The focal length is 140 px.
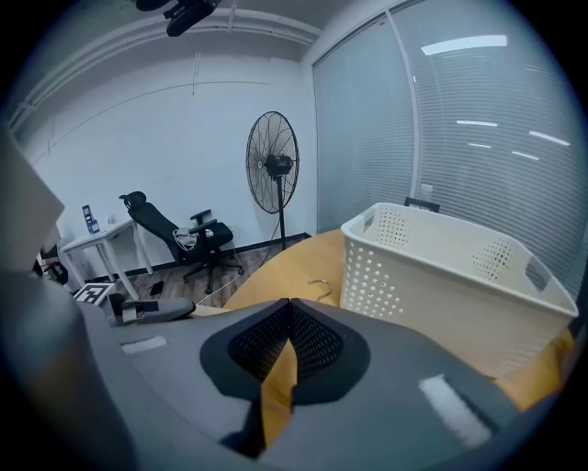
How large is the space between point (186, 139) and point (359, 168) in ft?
5.45

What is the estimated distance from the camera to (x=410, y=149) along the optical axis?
0.61m

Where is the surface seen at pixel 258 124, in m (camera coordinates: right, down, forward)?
(-0.242, -0.772, 0.845)

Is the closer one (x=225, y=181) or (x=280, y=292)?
(x=280, y=292)

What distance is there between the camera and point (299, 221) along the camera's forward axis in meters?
1.87

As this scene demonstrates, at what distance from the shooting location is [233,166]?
1.34 m

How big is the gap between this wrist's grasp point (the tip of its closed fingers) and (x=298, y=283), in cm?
15.8

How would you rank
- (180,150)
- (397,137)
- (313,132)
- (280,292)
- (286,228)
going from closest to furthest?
(280,292) < (397,137) < (180,150) < (313,132) < (286,228)

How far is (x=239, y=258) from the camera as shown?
5.240ft

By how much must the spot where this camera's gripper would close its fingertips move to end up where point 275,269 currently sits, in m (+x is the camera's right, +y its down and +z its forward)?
(-0.031, 0.031, 0.198)

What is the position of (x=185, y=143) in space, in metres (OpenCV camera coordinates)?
(-1.080, -0.894, 1.055)

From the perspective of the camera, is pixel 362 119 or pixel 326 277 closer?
pixel 326 277

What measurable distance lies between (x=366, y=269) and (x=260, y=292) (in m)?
0.18

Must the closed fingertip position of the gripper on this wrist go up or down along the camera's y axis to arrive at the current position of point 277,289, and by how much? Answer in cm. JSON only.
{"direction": "down", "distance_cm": 5.3}

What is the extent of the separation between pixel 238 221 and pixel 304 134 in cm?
130.4

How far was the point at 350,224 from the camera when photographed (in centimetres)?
16.0

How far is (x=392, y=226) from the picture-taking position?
0.890 ft

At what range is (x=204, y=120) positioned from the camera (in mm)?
1048

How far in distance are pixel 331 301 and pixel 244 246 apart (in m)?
1.62

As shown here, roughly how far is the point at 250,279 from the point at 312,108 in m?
1.79

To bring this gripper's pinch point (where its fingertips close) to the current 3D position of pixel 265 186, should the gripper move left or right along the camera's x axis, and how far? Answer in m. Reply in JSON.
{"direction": "left", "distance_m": 0.206}

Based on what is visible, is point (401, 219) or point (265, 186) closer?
point (401, 219)

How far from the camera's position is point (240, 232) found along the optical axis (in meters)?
1.62

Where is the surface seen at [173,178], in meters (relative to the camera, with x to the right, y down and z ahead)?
(-1.223, -0.552, 1.120)

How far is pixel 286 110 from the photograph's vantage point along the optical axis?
1.31 meters

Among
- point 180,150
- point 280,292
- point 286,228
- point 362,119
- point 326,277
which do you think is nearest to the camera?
point 280,292

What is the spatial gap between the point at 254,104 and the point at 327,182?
1.19 m
